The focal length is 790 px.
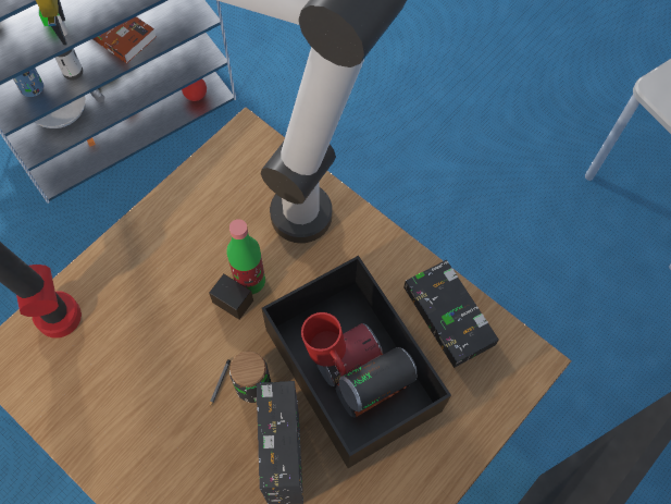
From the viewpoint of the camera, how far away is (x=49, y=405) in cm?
142.9

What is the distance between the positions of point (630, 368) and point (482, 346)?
1.00 meters

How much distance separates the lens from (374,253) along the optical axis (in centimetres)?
156.5

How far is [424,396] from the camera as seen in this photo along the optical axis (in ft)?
4.73

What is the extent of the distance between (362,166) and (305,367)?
3.866ft

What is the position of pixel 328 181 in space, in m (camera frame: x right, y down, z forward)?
(-0.013, -0.145, 1.632)

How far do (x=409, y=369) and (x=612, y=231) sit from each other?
4.429 feet

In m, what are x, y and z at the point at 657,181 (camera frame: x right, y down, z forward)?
(1.017, -0.223, 2.515)

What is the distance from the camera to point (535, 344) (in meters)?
1.49

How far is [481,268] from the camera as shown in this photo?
238.2 cm

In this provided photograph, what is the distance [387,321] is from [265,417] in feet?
1.11

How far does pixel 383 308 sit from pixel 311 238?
224mm

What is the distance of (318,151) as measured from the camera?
1287 millimetres

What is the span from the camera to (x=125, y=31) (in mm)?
2224

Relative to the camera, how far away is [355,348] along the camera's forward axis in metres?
1.40

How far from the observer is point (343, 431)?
1.41 m

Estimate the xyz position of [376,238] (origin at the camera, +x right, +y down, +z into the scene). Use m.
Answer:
(0.083, -0.026, 1.578)
